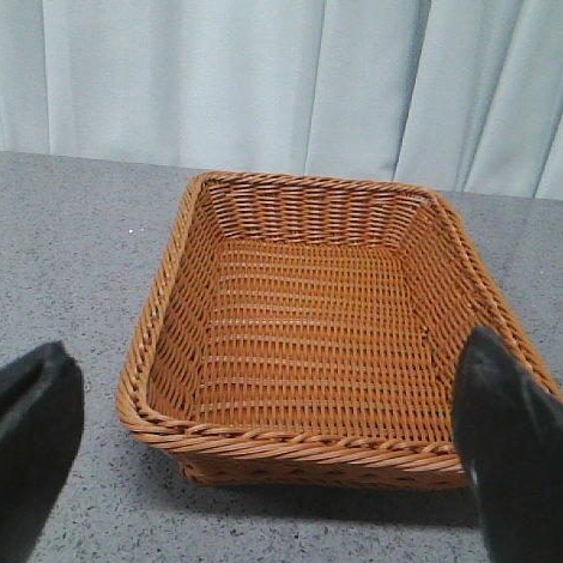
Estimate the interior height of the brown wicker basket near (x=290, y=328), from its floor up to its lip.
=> 5.6 centimeters
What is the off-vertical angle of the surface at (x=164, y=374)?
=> 20°
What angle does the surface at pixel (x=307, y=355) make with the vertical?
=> 89°
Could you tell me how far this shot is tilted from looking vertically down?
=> 58°
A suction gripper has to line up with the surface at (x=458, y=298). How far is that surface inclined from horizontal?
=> 62°
